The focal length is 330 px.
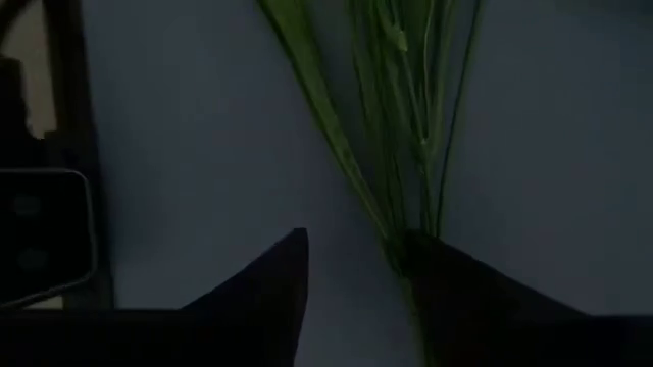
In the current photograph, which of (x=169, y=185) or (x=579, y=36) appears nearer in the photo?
(x=579, y=36)

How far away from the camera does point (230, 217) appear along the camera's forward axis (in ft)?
0.436

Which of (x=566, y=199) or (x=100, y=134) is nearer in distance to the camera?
(x=566, y=199)

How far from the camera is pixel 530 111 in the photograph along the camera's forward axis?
115mm

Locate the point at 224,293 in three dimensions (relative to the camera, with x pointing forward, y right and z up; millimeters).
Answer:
(65, -21, -21)

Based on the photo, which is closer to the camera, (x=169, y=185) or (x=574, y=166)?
(x=574, y=166)

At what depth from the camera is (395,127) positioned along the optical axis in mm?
118

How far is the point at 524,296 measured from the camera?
6.2 cm

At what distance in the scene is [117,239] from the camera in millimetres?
141

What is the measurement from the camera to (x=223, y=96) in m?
0.131

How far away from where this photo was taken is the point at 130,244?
0.140 m

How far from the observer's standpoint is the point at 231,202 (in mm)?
133

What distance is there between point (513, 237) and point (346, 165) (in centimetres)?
6.5

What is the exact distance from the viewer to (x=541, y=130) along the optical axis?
0.375ft

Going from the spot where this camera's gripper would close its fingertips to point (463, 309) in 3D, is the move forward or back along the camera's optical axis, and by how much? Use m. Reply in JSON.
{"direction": "back", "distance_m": 0.040}

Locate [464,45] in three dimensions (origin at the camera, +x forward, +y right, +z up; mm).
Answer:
(116, 48, 49)

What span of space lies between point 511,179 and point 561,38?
0.051 metres

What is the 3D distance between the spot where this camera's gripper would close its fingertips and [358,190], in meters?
0.020

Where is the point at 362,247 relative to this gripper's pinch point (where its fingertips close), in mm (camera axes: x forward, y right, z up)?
(16, 2, -5)

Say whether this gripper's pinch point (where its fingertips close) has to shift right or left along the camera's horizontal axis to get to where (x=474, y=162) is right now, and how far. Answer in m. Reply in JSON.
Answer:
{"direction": "right", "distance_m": 0.042}

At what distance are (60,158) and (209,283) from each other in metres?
0.080

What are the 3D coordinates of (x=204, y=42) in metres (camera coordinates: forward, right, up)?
(0.132, -0.050, 0.057)

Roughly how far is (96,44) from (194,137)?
60 millimetres

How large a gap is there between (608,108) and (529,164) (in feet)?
0.102

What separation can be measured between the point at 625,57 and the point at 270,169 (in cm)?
12.9
